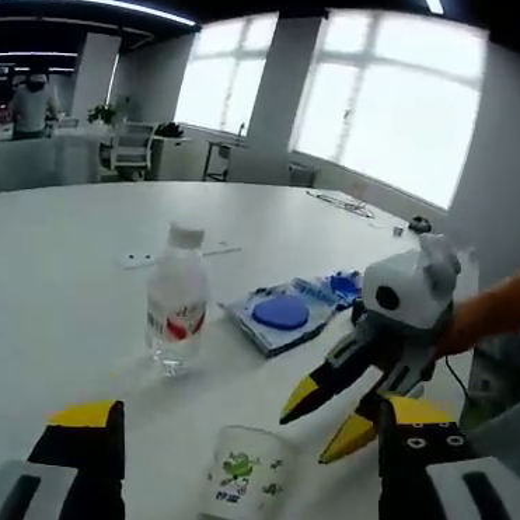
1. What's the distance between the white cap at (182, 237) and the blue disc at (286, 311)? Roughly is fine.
11 inches.
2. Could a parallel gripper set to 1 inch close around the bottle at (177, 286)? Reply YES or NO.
NO.
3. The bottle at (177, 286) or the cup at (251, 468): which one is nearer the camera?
The cup.
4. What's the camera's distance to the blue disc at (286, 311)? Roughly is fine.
19 inches.
